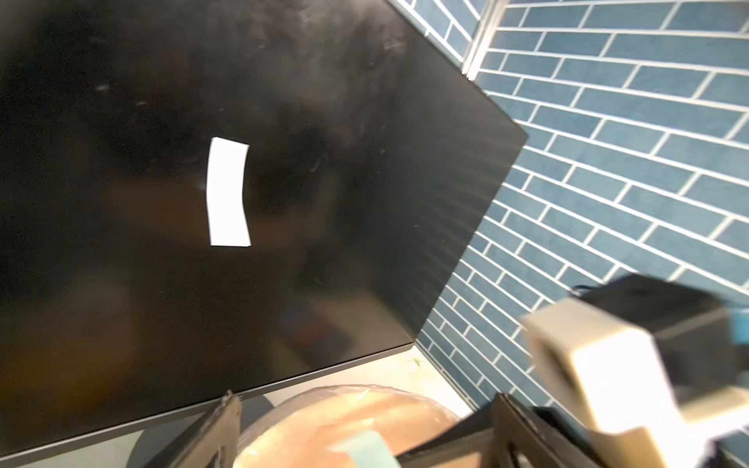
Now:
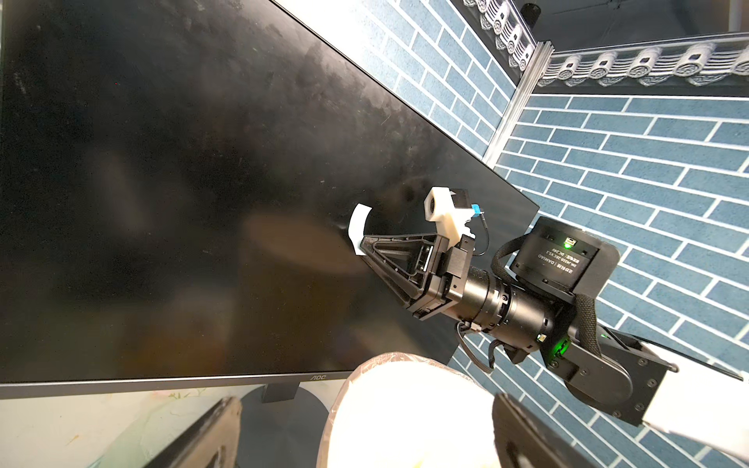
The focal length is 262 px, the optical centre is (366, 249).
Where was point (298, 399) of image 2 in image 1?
hidden
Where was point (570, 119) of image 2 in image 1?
[565, 17]
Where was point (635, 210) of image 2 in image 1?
[640, 135]
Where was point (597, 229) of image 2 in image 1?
[591, 164]
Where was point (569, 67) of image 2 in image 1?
out of view
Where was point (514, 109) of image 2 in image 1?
[495, 9]
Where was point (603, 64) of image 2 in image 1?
out of view
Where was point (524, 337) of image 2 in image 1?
moved
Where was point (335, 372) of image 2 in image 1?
[259, 386]
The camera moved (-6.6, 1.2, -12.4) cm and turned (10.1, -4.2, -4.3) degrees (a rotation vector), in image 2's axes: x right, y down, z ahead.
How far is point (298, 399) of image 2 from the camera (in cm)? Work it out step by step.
Same point in image 1: hidden, so can't triangulate
Depth by eye ≈ 52.9 cm
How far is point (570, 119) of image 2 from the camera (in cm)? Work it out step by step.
Same point in image 1: (565, 17)
Lens distortion: small, but non-square pixels can throw off triangulation
Depth by eye ≈ 66.4 cm
